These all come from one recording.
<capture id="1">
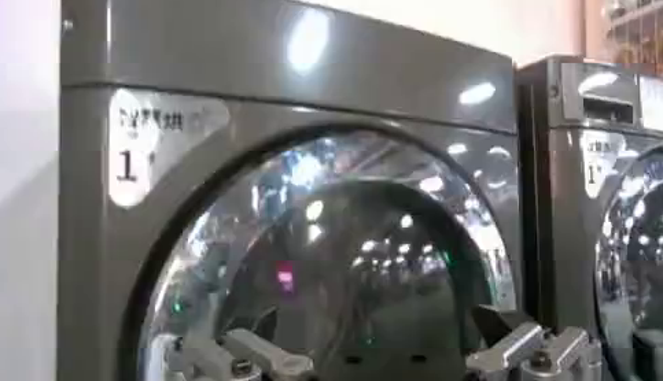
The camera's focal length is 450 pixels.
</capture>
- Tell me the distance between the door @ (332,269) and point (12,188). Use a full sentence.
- The distance from the door @ (332,269) to point (12,188) is 96.6 cm.
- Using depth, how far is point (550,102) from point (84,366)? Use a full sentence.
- Measured in 3D, the distance from point (550,102) to point (84,366) is 81.4 cm.
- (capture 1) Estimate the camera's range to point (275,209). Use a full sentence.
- In camera coordinates, point (275,209) has a depth of 55.4 cm.
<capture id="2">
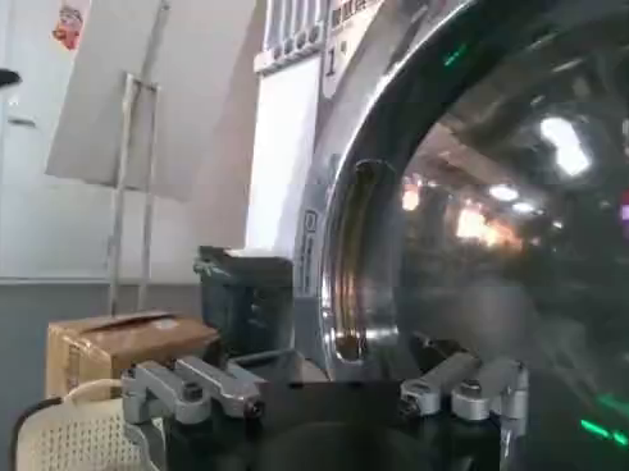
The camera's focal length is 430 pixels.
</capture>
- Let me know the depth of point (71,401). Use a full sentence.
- Measured from the camera, point (71,401) is 74.2 cm away.
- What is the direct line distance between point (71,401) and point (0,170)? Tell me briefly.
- Straight-line distance, point (71,401) to point (0,170): 258.7 cm.
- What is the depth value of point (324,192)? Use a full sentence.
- The distance between the camera and point (324,192) comes out to 42.8 cm.
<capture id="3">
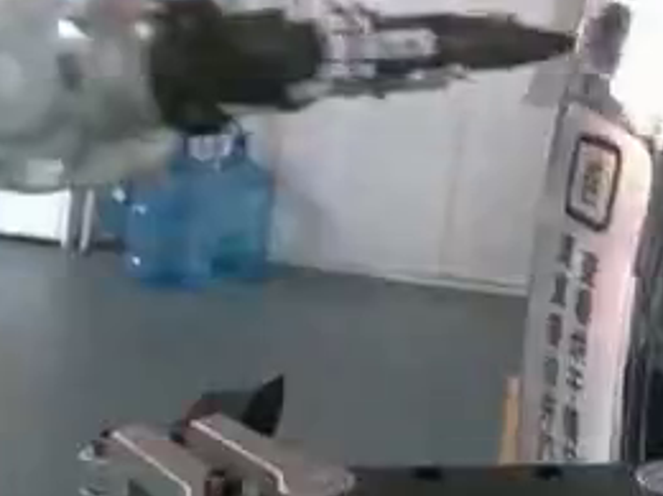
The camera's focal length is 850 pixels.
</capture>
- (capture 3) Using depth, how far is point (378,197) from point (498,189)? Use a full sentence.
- A straight line from point (378,197) to point (498,189) would be 47.1 cm long.
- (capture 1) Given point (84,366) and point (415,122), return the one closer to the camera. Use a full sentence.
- In the comparison between point (84,366) and point (415,122), the closer to the camera is point (84,366).
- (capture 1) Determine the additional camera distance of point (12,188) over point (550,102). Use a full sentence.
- Compared with point (550,102), point (12,188) is farther from the lens by 35.4 cm.
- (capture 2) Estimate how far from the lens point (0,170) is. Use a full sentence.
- Relative to the camera, point (0,170) sits at a depth of 265.3 cm.
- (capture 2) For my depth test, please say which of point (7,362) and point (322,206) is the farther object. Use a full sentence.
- Measured from the camera, the farther of point (7,362) and point (322,206) is point (7,362).
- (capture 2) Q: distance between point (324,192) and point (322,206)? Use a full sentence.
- A straight line from point (324,192) to point (322,206) would be 1.4 cm long.
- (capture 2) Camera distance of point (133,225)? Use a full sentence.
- Point (133,225) is at a depth of 287.9 cm.
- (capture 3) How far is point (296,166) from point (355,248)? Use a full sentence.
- The distance separating point (296,166) and point (355,248) is roughly 39.6 cm.
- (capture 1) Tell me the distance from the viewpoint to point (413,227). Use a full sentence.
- Point (413,227) is at a depth of 67.1 cm.
